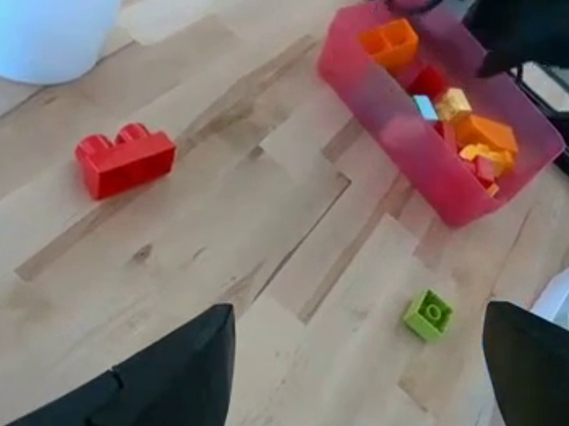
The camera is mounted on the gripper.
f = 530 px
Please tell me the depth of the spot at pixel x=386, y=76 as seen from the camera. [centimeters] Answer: 50 centimeters.
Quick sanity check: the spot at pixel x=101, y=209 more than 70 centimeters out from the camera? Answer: No.
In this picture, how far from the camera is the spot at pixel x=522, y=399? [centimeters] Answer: 9 centimeters.
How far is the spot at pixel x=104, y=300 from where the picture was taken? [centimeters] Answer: 36 centimeters.
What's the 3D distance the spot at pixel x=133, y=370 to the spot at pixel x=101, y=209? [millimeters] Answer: 333 millimeters.
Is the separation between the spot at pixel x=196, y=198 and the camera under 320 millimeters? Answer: No.
